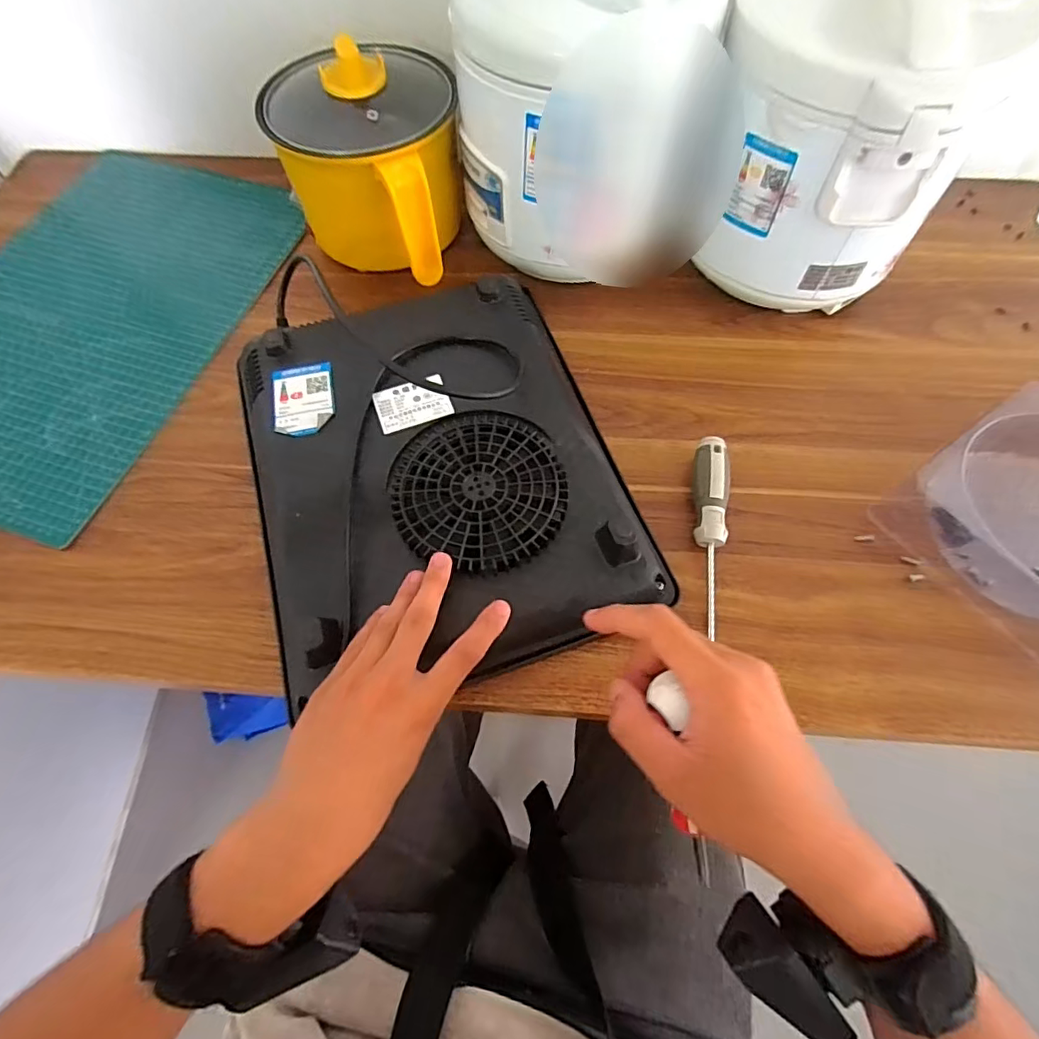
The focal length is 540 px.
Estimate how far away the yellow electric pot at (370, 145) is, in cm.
50.7
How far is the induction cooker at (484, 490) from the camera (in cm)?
40.4
